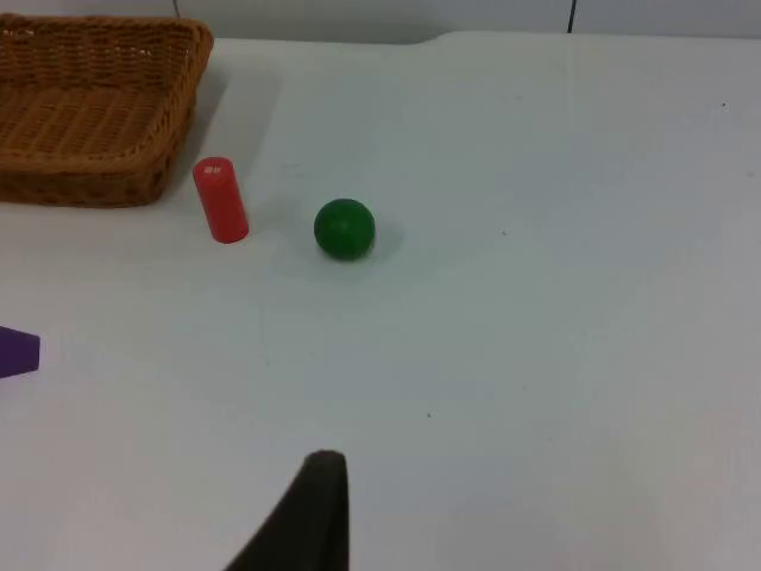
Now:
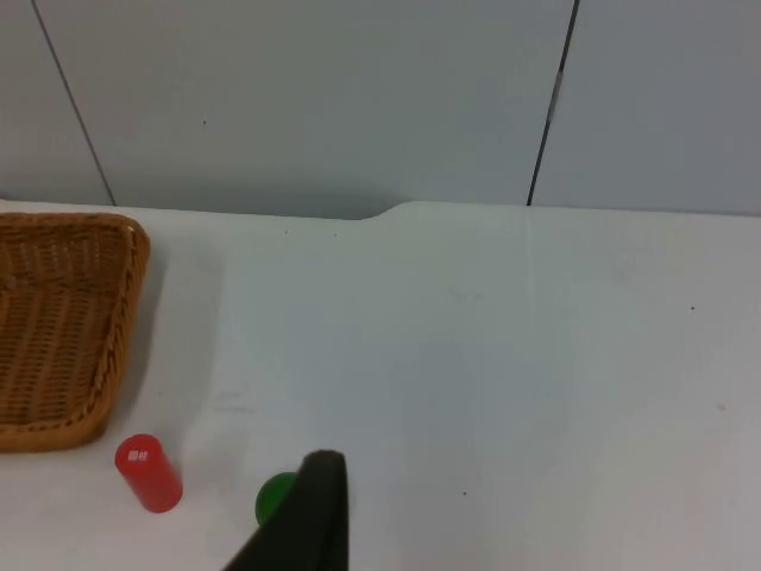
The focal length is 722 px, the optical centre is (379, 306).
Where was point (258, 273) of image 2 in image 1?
[313, 85]
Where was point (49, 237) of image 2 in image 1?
[128, 35]
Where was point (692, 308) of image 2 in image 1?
[724, 104]
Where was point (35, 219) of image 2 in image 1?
[116, 19]
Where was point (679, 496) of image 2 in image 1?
[708, 234]
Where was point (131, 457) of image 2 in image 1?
[207, 170]
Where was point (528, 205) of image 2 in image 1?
[568, 32]
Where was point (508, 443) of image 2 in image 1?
[545, 199]
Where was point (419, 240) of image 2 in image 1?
[463, 60]
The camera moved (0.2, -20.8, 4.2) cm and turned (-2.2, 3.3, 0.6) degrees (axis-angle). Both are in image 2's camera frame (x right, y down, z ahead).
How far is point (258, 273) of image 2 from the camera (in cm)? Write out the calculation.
Match in image 1: (313, 85)
Lens distortion: small
Corrected for the turn = (313, 85) rotated by (2.2, -3.3, -0.6) degrees = (267, 54)
Shift in y = 54 − 273 = -219 px
Pixels from centre = 54 − 306 = -252 px
Depth = (focal length × move down − pixels from centre × move ahead) ÷ shift = (722 × (-20.8) − (-252) × 4.2) ÷ (-219) = (-15017.6 − (-1058.4)) ÷ (-219) = -13959.2 ÷ (-219) = 63.7 cm
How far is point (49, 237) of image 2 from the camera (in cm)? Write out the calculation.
Match in image 1: (128, 35)
Lens distortion: small
Corrected for the turn = (128, 35) rotated by (2.2, -3.3, -0.6) degrees = (73, -1)
Shift in y = -1 − 237 = -238 px
Pixels from centre = -1 − 306 = -307 px
Depth = (focal length × move down − pixels from centre × move ahead) ÷ shift = (722 × (-20.8) − (-307) × 4.2) ÷ (-238) = (-15017.6 − (-1289.4)) ÷ (-238) = -13728.2 ÷ (-238) = 57.7 cm
